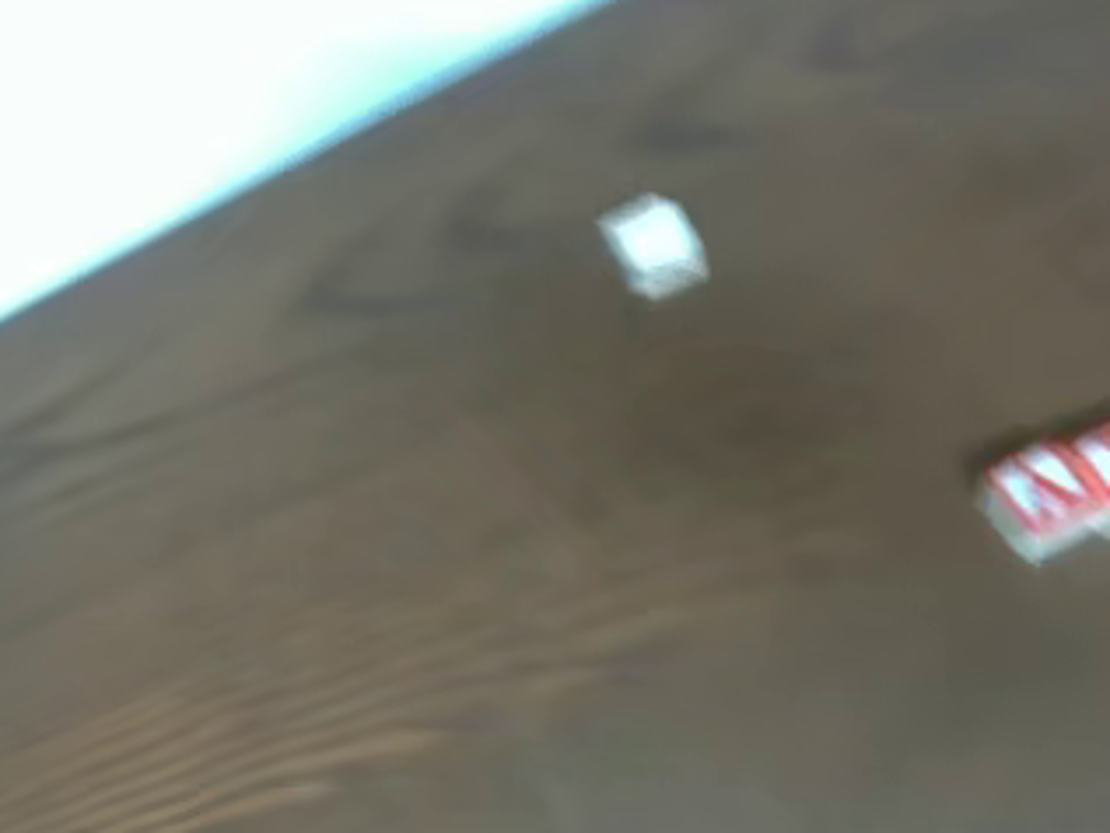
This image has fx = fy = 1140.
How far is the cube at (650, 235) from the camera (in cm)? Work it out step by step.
Actual size ~ 4.9 cm
Edges: (633, 200), (678, 291)
Size in pixels = sqrt((678 - 633)**2 + (291 - 200)**2) = 102 px
Distance = focal length * actual size / size in pixels = 1140 * 4.9 / 102 = 54.8 cm
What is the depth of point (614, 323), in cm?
55.5
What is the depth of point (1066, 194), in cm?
50.3
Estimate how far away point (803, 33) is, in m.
0.577
